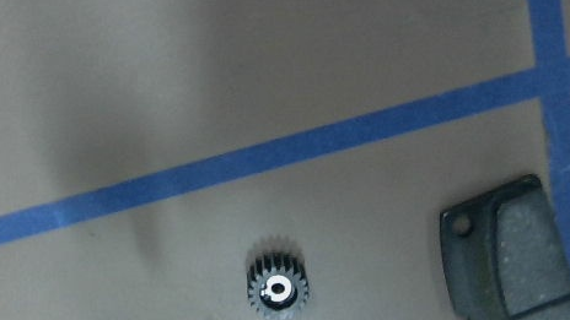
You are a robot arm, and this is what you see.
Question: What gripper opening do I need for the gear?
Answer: 20mm

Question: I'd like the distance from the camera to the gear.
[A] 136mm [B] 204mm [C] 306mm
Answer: [B]

